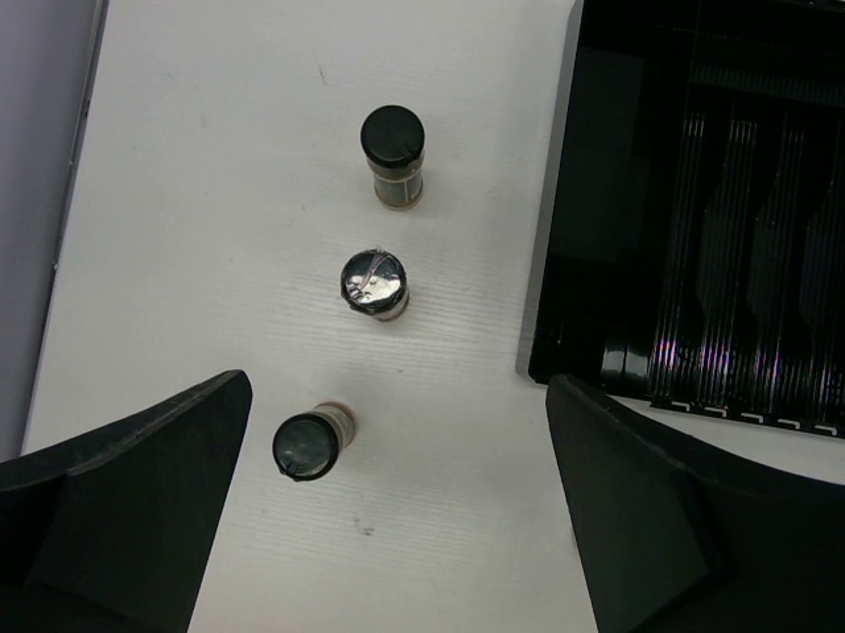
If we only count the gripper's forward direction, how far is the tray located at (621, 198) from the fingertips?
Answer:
269 mm
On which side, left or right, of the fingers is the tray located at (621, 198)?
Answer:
Right
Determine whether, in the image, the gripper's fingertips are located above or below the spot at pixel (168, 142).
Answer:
Below
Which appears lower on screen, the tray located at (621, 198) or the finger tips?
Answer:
The finger tips
